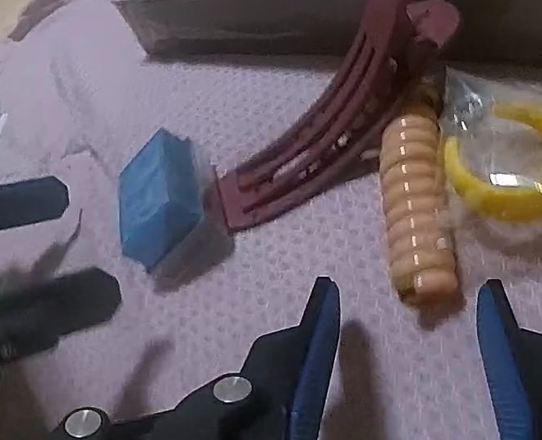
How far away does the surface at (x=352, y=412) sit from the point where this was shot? From the viewpoint of this photo, the surface at (x=352, y=412) is 0.124m away.
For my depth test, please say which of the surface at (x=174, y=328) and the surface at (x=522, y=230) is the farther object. Out of the surface at (x=174, y=328) and the surface at (x=522, y=230), the one further from the camera is the surface at (x=174, y=328).
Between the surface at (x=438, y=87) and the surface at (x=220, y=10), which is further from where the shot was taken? Depth comparison of the surface at (x=220, y=10) and the surface at (x=438, y=87): the farther is the surface at (x=220, y=10).
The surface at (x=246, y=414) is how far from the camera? From the lens, the surface at (x=246, y=414) is about 0.078m away.
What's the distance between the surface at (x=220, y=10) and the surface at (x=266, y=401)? The actual distance between the surface at (x=220, y=10) and the surface at (x=266, y=401) is close to 0.177m.
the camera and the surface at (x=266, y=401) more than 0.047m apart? yes
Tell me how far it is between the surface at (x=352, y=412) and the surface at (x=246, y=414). Between the surface at (x=352, y=412) and the surface at (x=246, y=414), the distance is 0.055m.
